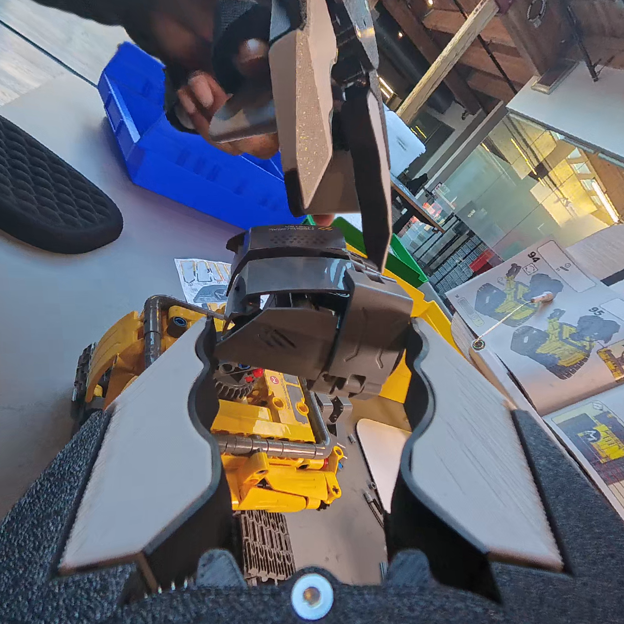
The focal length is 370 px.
Q: camera to the blue bin at (170,151) distance pls
Use a full sentence.
A: The camera is separated from the blue bin at (170,151) by 490 millimetres.
Q: Say which is more distant from the camera: the cab at (305,333) or the yellow chassis at (271,478). Use a full sentence.
A: Between the cab at (305,333) and the yellow chassis at (271,478), the greater distance from the camera belongs to the yellow chassis.
Q: Based on this photo, what's the distance between the open instruction booklet at (594,343) and the cab at (305,333)? Use a full sentence.
A: The segment joining the open instruction booklet at (594,343) and the cab at (305,333) has a length of 313 millimetres.
Q: camera-to-open instruction booklet at (594,343) minus camera-to-spot at pixel (448,485)? Use a full sentence.
A: The extra depth of the open instruction booklet at (594,343) over the spot at pixel (448,485) is 253 millimetres.
Q: How much farther into the scene does the spot at pixel (286,39) lie than the spot at pixel (461,535)? Use a full sentence.
A: Measured from the camera, the spot at pixel (286,39) sits behind the spot at pixel (461,535) by 91 millimetres.
Q: Give me the range from the camera to the spot at pixel (582,230). Use a full sentence.
A: In camera coordinates, the spot at pixel (582,230) has a depth of 4367 millimetres.
Q: closer one? the spot at pixel (535,336) / the spot at pixel (558,85)
Use a full sentence.
A: Between the spot at pixel (535,336) and the spot at pixel (558,85), the one closer to the camera is the spot at pixel (535,336).
